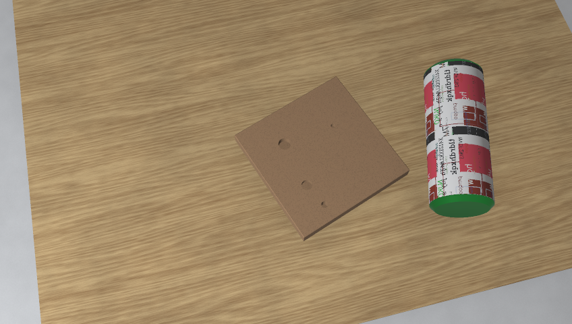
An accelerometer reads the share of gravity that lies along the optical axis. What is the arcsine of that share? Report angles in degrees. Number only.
68

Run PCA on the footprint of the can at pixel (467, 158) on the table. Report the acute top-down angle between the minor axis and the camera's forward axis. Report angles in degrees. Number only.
87

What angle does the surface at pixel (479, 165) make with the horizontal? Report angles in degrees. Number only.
21

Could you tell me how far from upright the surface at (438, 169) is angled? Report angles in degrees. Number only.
33

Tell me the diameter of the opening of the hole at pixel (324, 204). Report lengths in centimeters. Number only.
0.6

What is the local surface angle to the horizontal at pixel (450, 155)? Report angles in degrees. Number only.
30

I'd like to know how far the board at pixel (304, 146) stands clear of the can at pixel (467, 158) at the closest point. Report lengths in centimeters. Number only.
1.6

